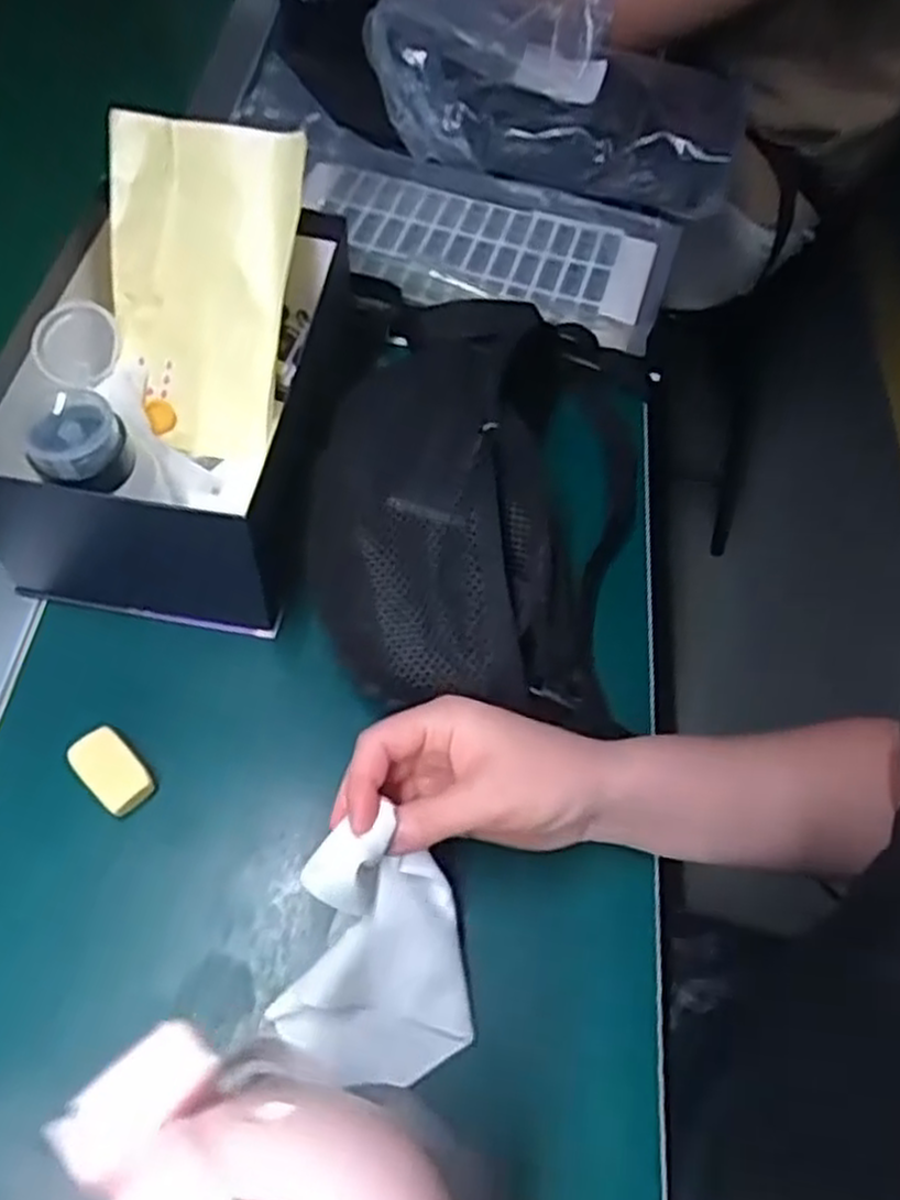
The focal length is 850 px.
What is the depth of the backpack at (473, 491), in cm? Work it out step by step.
Edge pixels: (507, 300), (510, 711)
Actual size ≈ 23.7 cm
Size in the image = sqrt((510 - 507)^2 + (711 - 300)^2) = 411 px
Distance from the camera = focal length * actual size / size in the image = 850 * 23.7 / 411 = 49.0 cm
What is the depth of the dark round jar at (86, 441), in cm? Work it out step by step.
Edge pixels: (25, 452), (133, 452)
Actual size ≈ 5.1 cm
Size in the image = 133 - 25 = 108 px
Distance from the camera = focal length * actual size / size in the image = 850 * 5.1 / 108 = 40.1 cm
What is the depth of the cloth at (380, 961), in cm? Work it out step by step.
Edge pixels: (384, 799), (384, 1086)
Actual size ≈ 12.0 cm
Size in the image = 1086 - 799 = 287 px
Distance from the camera = focal length * actual size / size in the image = 850 * 12.0 / 287 = 35.5 cm
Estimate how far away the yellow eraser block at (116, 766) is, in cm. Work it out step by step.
Edge pixels: (82, 736), (140, 806)
Actual size ≈ 4.6 cm
Size in the image = sqrt((140 - 82)^2 + (806 - 736)^2) = 91 px
Distance from the camera = focal length * actual size / size in the image = 850 * 4.6 / 91 = 43.0 cm
